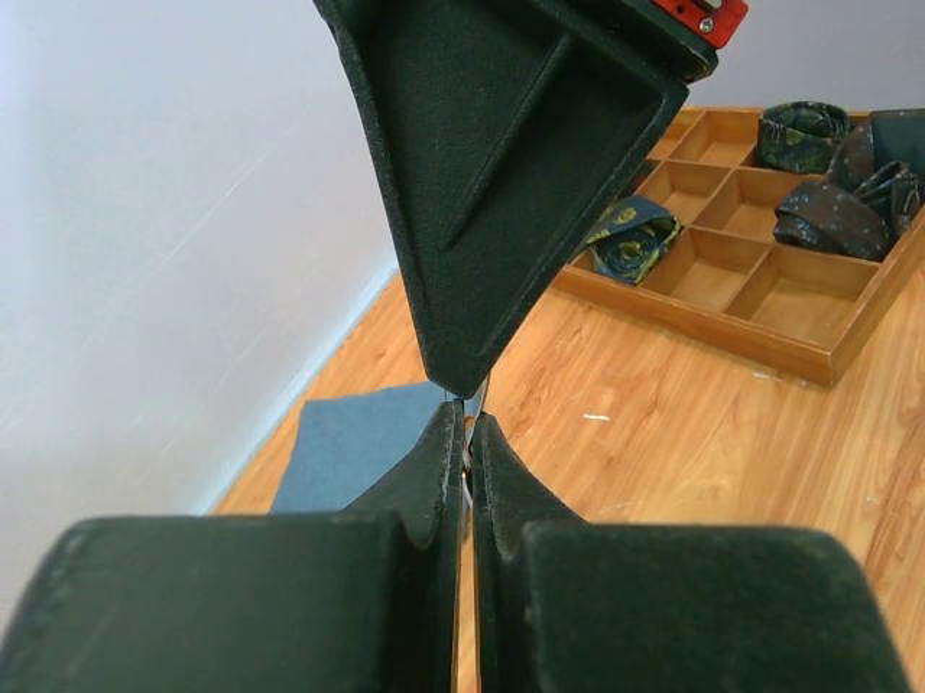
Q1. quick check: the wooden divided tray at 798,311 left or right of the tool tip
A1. Going by the photo, right.

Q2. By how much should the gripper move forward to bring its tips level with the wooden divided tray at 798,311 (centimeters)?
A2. Still 26.2 cm.

